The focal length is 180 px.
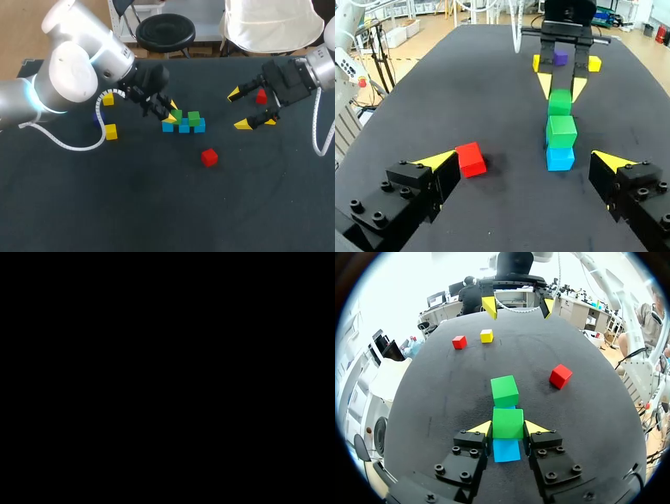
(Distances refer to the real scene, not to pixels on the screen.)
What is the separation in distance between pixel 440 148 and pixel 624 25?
443.3cm

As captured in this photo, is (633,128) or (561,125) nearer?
(561,125)

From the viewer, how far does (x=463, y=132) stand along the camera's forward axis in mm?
280

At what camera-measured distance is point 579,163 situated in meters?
0.233

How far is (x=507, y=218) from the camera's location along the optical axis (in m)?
0.191

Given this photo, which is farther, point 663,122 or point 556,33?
point 663,122

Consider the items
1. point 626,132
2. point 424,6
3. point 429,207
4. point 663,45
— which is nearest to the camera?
point 429,207

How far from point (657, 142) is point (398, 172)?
35.4 cm

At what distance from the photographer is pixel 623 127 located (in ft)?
0.876

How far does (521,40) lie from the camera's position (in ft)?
1.697

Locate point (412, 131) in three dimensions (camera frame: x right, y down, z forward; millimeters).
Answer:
(-152, 15, 282)

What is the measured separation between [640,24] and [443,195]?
17.210 ft

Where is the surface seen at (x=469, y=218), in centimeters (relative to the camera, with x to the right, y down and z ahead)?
(-4.2, 10.9, 19.2)

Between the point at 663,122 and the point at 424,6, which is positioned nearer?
the point at 663,122

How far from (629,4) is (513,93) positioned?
4598 mm

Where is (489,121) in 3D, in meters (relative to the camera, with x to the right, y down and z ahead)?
(-0.022, -0.007, 0.295)

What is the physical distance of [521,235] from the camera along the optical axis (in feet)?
0.573

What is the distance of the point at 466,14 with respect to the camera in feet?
11.013

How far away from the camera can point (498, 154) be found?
253 mm

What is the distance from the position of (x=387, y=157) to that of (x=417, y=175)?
0.747 feet

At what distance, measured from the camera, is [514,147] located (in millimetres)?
260

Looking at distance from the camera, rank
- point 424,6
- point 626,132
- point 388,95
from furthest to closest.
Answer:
point 424,6
point 388,95
point 626,132

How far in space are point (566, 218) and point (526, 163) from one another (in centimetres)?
9.1
